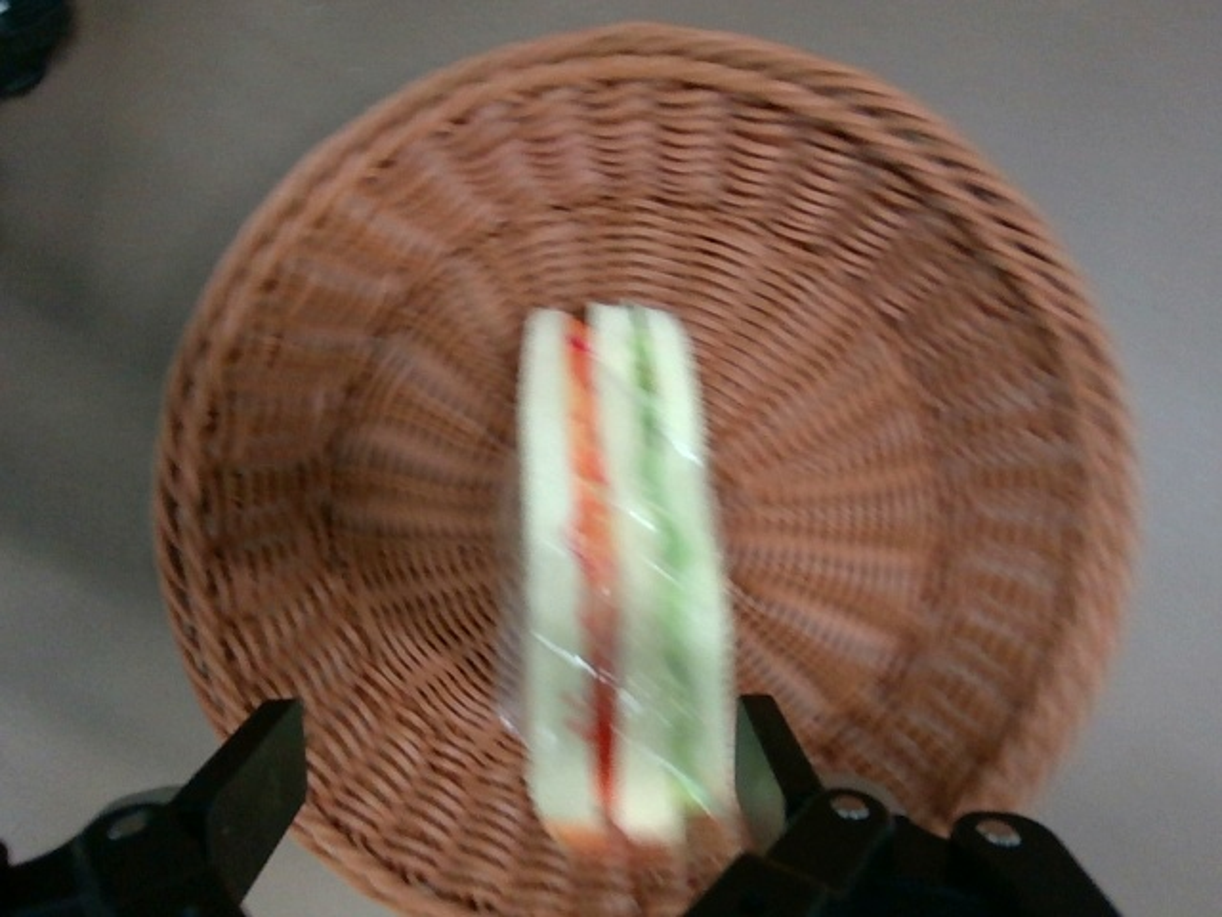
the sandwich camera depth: 17.7 centimetres
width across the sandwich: 5.2 centimetres
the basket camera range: 23.1 centimetres
